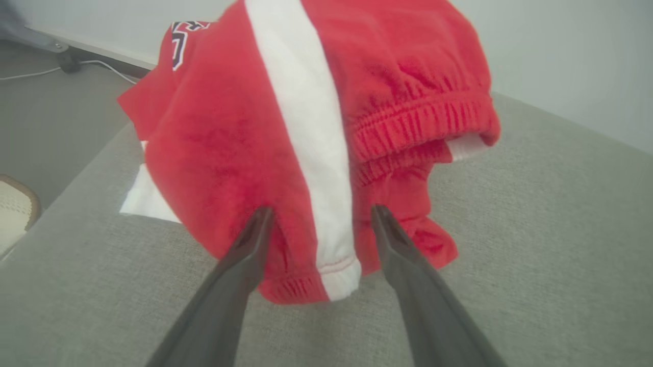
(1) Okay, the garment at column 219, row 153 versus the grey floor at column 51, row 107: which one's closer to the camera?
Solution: Between the garment at column 219, row 153 and the grey floor at column 51, row 107, the lens is nearest to the garment.
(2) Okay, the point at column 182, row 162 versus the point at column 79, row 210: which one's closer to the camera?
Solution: Between the point at column 182, row 162 and the point at column 79, row 210, the lens is nearest to the point at column 182, row 162.
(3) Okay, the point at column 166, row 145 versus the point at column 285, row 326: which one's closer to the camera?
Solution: Between the point at column 166, row 145 and the point at column 285, row 326, the lens is nearest to the point at column 166, row 145.
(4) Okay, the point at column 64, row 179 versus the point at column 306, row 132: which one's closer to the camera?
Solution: Between the point at column 64, row 179 and the point at column 306, row 132, the lens is nearest to the point at column 306, row 132.
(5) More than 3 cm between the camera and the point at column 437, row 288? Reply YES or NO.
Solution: YES
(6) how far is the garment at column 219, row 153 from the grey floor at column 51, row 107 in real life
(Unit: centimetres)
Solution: The straight-line distance between the grey floor at column 51, row 107 and the garment at column 219, row 153 is 96.1 cm.
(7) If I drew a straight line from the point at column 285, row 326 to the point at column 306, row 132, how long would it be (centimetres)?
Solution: The 3D distance between the point at column 285, row 326 and the point at column 306, row 132 comes to 11.1 cm.
